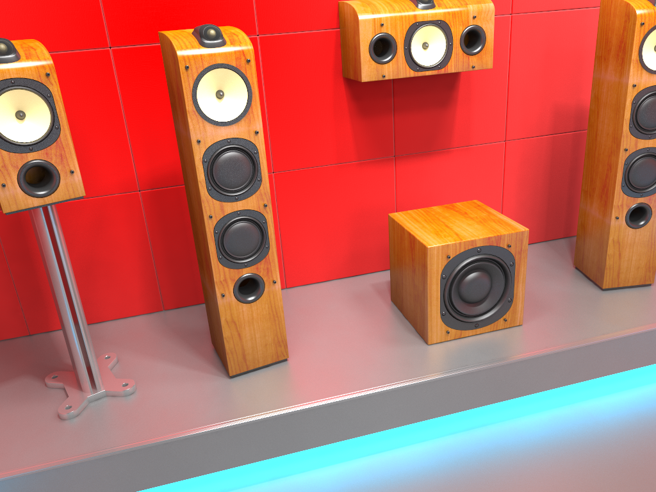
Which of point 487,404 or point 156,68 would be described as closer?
point 487,404

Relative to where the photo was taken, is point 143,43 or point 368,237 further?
point 368,237

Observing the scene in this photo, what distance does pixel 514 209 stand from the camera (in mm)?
2540

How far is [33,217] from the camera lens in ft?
5.08

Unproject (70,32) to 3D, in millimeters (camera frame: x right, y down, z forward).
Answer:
(-838, -696, 1851)

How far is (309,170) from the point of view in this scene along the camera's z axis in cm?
223

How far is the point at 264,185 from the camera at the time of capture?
165cm

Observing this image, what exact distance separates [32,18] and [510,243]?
170cm

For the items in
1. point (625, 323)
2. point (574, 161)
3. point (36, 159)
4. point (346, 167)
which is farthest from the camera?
point (574, 161)

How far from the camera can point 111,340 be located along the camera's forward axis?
2.09 metres

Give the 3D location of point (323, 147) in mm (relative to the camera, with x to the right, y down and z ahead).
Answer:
(-16, -383, 2211)

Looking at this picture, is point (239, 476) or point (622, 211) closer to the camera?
point (239, 476)

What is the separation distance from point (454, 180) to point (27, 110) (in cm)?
162

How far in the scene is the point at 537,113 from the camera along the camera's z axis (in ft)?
7.88

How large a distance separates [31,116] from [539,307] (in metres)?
1.75

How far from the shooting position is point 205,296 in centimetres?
190

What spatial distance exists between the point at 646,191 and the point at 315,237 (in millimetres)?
1239

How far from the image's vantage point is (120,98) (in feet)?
6.44

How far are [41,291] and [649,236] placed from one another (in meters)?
2.26

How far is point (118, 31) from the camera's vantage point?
1886mm

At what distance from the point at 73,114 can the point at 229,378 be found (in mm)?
1042

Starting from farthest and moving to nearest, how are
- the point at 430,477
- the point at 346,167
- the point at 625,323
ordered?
the point at 346,167, the point at 625,323, the point at 430,477

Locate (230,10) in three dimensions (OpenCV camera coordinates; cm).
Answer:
(-34, -81, 195)
